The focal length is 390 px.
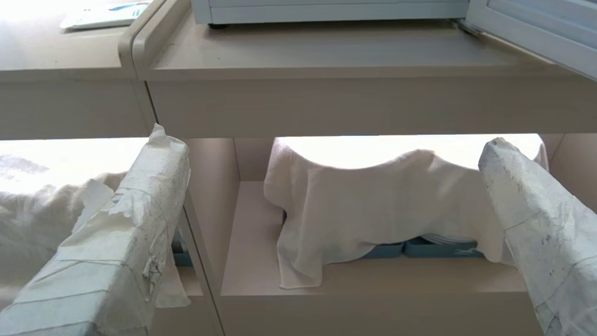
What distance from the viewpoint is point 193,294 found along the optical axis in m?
0.801

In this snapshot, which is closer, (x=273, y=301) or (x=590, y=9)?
(x=590, y=9)

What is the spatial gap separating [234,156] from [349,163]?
35.8 cm

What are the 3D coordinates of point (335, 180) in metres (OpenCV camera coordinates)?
(0.069, 0.023, 0.724)

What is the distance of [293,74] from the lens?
463mm

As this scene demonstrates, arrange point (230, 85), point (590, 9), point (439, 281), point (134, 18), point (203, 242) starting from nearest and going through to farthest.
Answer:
point (590, 9), point (230, 85), point (134, 18), point (203, 242), point (439, 281)

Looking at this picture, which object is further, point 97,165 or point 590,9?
point 97,165

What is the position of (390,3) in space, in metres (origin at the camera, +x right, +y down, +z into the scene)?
(0.122, -0.216, 0.515)

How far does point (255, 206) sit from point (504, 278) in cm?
58.2

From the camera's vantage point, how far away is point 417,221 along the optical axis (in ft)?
2.522

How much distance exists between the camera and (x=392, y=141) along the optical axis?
0.746 metres

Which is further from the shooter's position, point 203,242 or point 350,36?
point 203,242

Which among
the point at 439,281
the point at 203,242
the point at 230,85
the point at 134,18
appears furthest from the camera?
the point at 439,281

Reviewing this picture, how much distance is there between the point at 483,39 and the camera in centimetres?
50.3

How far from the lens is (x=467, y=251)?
2.712ft

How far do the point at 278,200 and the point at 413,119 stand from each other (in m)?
0.414

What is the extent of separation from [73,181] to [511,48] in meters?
0.783

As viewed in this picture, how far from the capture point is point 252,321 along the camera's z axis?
86.3 cm

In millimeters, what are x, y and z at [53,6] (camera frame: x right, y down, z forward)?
(-392, -258, 634)

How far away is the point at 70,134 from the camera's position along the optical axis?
53.5 cm

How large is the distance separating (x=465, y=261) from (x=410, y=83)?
52.4cm

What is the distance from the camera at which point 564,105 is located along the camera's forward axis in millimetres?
495

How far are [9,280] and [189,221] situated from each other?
479 millimetres
